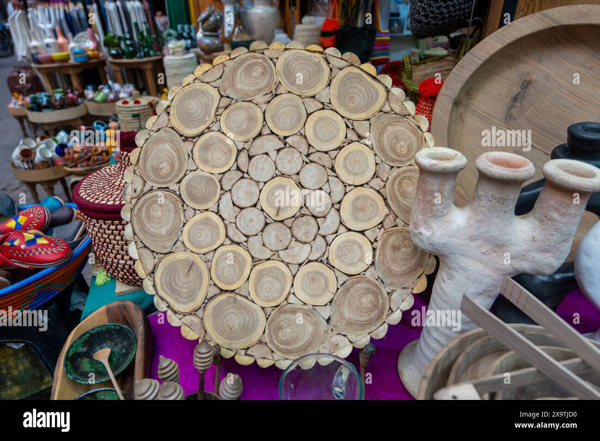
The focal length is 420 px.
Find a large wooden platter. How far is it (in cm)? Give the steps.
Location: (279, 205)
Edge pixels: (276, 365), (279, 44)
Size in pixels = √((279 − 276)² + (365 − 44)²) = 321 px
True size ≈ 39.4 cm
Distance from the camera = focal length × true size ÷ size in pixels = 420 × 39.4 ÷ 321 = 51.6 cm
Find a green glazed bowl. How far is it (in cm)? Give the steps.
Location: (96, 343)
Edge pixels: (65, 372), (134, 334)
Size in pixels = √((134 − 65)² + (372 − 334)²) = 79 px
True size ≈ 10.1 cm
Distance from the camera = focal length × true size ÷ size in pixels = 420 × 10.1 ÷ 79 = 53.7 cm
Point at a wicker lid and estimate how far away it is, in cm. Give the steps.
Location: (105, 184)
Edge pixels: (89, 216), (134, 131)
Size in pixels = √((134 − 89)² + (216 − 131)²) = 96 px
True size ≈ 14.2 cm
Distance from the camera = focal length × true size ÷ size in pixels = 420 × 14.2 ÷ 96 = 62.1 cm
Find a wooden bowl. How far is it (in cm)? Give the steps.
Location: (131, 372)
Edge pixels: (50, 398), (146, 315)
Size in pixels = √((146 − 50)² + (398 − 315)²) = 127 px
True size ≈ 16.3 cm
Distance from the camera = focal length × true size ÷ size in pixels = 420 × 16.3 ÷ 127 = 53.9 cm
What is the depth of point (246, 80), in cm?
52.7
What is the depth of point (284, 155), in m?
0.537
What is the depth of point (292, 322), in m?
0.492
